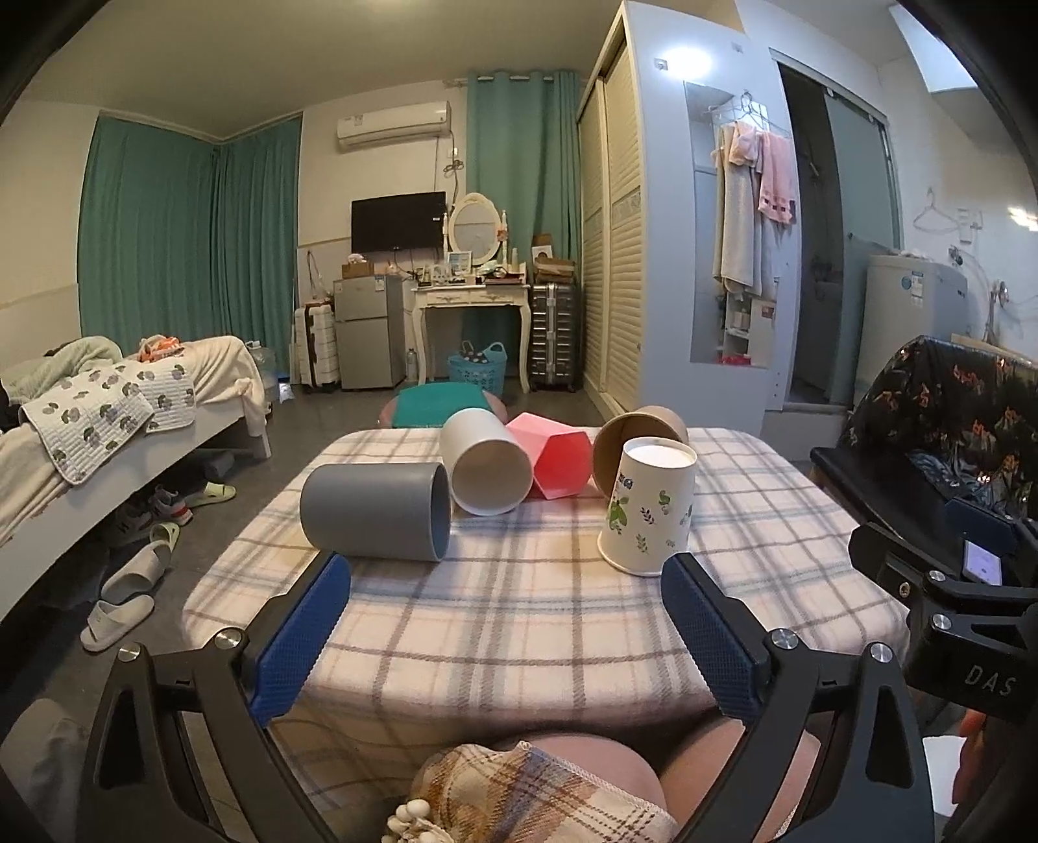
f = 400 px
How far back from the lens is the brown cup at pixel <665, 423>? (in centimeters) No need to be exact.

~30 cm

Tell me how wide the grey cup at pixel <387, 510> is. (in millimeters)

~65 mm

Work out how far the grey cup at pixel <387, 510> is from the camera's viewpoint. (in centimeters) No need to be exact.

~25 cm

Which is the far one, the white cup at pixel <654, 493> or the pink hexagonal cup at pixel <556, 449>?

the pink hexagonal cup

